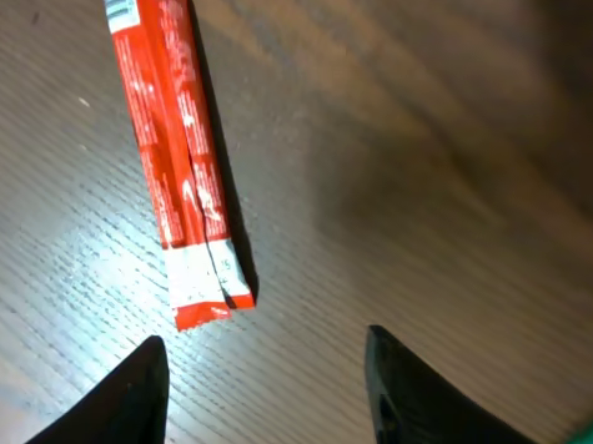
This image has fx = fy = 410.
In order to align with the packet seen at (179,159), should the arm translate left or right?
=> left
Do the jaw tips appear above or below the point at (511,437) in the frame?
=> above
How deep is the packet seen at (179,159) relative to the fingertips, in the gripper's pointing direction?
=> 7.6 centimeters
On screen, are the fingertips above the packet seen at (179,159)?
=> no
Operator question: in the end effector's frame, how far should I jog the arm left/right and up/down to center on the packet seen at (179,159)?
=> 2.9 centimeters left and 2.8 centimeters up
